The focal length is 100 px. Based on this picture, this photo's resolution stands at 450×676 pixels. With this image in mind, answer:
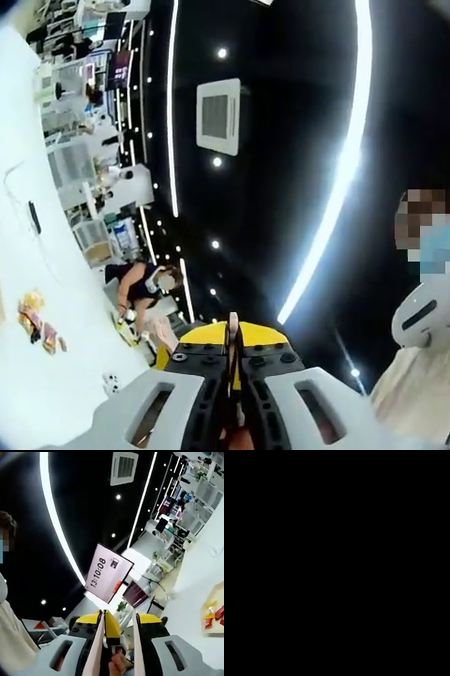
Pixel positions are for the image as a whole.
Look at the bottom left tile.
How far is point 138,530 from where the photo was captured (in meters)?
5.584

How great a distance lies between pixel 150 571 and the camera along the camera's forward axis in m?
4.570

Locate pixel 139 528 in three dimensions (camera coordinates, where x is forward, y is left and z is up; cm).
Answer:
(553.3, -161.6, 217.2)

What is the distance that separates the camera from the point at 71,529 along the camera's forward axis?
6.663ft

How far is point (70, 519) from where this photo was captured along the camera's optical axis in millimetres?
1841

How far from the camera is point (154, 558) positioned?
4141mm

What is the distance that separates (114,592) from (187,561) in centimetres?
78.6

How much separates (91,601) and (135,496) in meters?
4.741

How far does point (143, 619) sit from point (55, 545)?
245.5 centimetres

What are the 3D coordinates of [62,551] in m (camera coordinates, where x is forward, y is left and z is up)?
(2.352, 1.293, 0.331)

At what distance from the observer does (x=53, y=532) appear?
71.15 inches

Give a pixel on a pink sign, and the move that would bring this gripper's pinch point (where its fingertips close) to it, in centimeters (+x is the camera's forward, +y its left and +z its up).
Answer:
(107,574), offset (77.0, 5.6, -3.5)

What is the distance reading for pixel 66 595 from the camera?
3.553 meters

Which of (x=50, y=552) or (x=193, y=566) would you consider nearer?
(x=193, y=566)

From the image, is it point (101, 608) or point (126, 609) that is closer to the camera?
point (126, 609)

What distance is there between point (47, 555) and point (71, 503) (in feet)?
4.332

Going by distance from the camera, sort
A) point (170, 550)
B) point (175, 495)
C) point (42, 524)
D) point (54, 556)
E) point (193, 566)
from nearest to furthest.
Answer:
point (193, 566) → point (42, 524) → point (54, 556) → point (170, 550) → point (175, 495)

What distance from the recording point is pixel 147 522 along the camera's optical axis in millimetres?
5717
